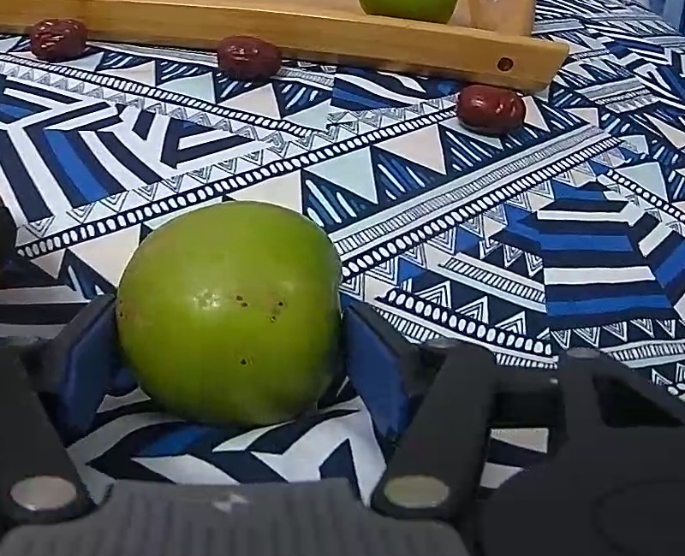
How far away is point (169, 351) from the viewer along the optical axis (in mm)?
118

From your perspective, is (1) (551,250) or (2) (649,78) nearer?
(1) (551,250)

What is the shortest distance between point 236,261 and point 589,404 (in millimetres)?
71

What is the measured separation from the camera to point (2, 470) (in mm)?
61

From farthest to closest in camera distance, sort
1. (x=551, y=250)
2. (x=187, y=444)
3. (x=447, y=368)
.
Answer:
(x=551, y=250) > (x=187, y=444) > (x=447, y=368)

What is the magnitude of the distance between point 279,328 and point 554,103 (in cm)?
24.2

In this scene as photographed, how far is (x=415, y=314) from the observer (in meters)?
0.20

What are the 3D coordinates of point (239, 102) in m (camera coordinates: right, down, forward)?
(-0.045, -0.077, 0.272)

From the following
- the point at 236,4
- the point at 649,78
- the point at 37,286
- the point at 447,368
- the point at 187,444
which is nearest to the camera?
the point at 447,368

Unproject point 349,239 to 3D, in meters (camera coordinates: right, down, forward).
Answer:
(0.002, -0.013, 0.218)

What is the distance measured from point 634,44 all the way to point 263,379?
1.398ft

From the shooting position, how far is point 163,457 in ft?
0.43

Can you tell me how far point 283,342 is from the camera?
121 mm

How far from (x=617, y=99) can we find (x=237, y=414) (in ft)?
0.95

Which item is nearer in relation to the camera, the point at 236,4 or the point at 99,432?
the point at 99,432

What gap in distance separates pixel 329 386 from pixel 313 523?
0.08 m

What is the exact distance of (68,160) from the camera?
23.3 cm

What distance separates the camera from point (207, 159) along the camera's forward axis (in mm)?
240

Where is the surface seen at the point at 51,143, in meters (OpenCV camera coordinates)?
(-0.119, -0.053, 0.240)

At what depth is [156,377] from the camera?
4.79 inches

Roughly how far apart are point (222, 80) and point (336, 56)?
0.06 meters

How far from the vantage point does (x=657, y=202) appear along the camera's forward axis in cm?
25.2

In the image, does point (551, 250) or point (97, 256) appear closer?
point (97, 256)
